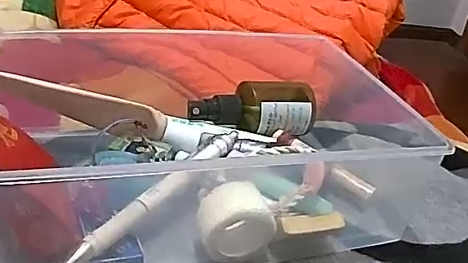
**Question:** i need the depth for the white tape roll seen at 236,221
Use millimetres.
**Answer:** Around 237 mm.

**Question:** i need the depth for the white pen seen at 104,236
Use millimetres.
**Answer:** Around 219 mm.

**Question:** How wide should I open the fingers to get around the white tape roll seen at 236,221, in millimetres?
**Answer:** Somewhere near 37 mm.

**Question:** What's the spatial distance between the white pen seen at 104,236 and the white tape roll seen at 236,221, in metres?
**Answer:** The distance is about 0.063 m.

